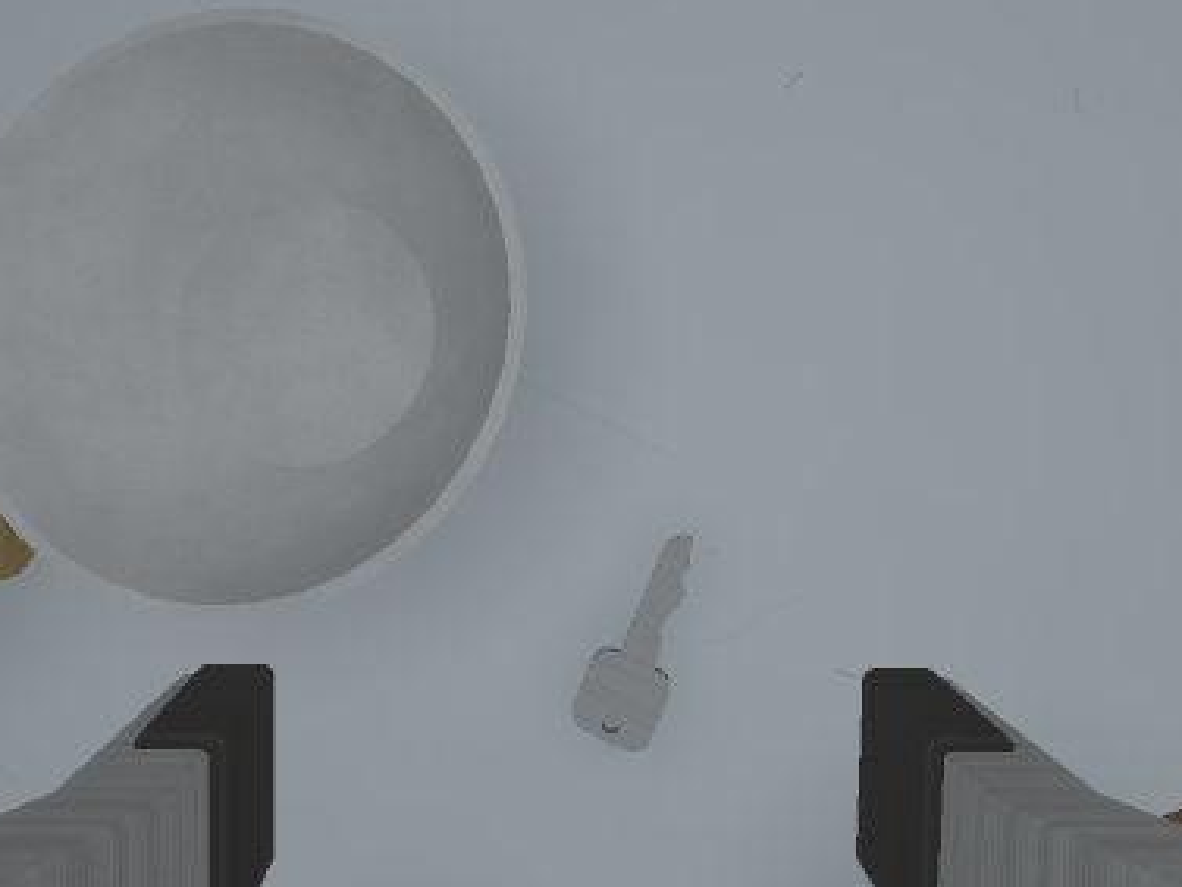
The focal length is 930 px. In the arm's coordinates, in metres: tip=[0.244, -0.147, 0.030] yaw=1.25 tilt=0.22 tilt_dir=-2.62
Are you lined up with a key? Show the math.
Key: pixel (631, 666)
Spot straight below the gripper: (617, 617)
Offset right in the image ~ 0.003 m
Offset up in the image ~ -0.009 m
Image right, in the arm's axes = (cos(yaw), sin(yaw)) = (cos(1.25), sin(1.25)) = (0.315, 0.949)
Image up, in the arm's axes = (-sin(yaw), cos(yaw)) = (-0.949, 0.315)
Move = offset right * image right + offset up * image up = 0.003 * (0.315, 0.949) + (-0.009) * (-0.949, 0.315) = (0.009, 0.000) m
Target = tip + move = (0.244, -0.147) + (0.009, 0.000) = (0.253, -0.147) m
Distance to move = sqrt(0.009**2 + 0.000**2) = 0.009 m
Lined up (within 0.02 m)? 0.009 < 0.02, so yes
